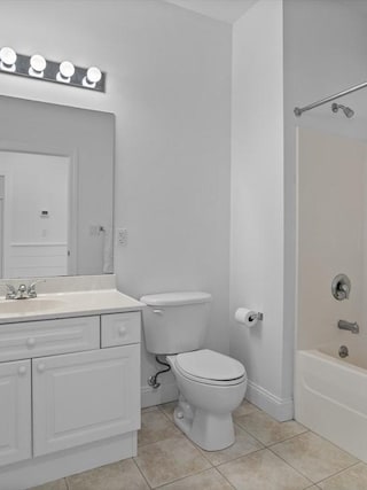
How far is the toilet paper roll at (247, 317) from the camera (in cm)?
241.8
